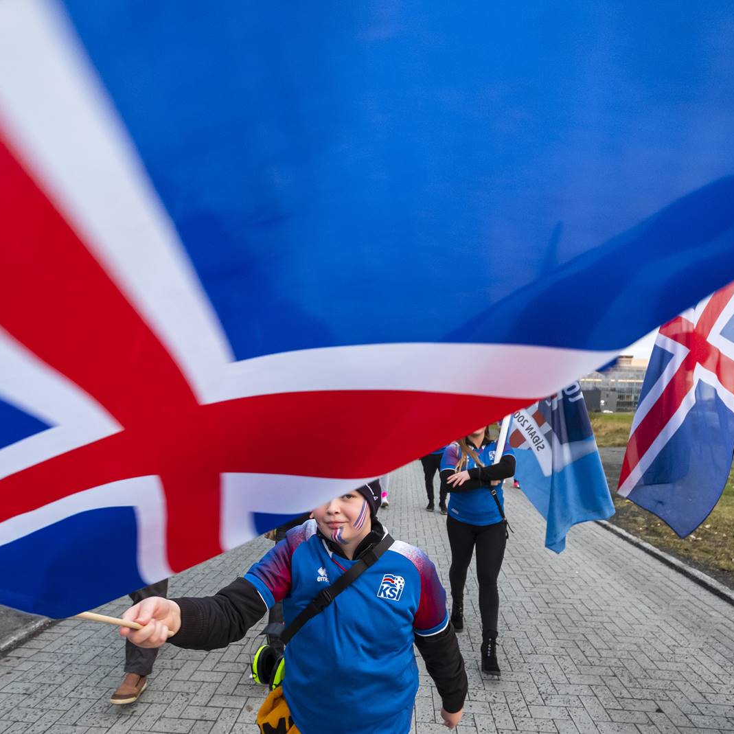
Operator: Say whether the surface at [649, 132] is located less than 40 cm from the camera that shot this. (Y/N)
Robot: N
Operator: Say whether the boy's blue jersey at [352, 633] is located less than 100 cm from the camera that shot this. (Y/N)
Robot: N
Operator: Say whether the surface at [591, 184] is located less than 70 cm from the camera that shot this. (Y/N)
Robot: N
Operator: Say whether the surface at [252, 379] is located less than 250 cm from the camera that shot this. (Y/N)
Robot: Y
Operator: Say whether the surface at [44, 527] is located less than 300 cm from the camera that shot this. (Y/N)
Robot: Y
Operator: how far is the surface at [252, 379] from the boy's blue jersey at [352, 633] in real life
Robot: Around 81.2 cm, point to point.
